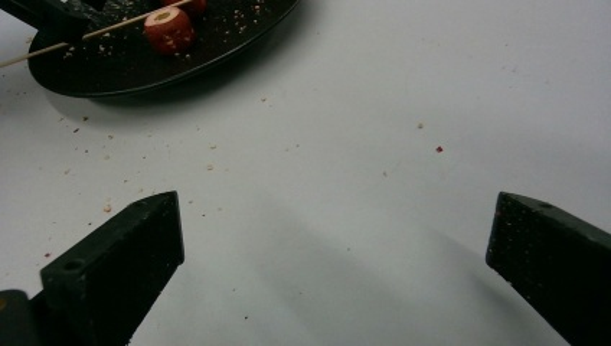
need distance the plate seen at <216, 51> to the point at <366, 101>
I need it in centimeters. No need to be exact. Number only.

9

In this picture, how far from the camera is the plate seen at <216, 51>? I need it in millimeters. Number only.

181

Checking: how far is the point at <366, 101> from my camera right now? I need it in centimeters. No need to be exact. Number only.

16

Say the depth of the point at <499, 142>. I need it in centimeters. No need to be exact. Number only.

13

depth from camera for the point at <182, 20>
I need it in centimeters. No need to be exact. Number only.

19

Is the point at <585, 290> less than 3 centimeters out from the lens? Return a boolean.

False

